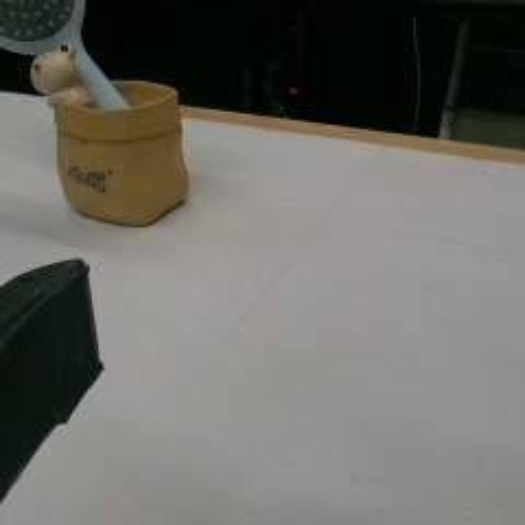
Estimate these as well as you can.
With the gripper opened to 140 millimetres, will the tan pot at pixel x=119, y=145 fit between the fingers? Answer yes or no. yes
How far does the tan pot at pixel x=119, y=145 lie from the point of view of this shot in millimeters? Just the number. 280
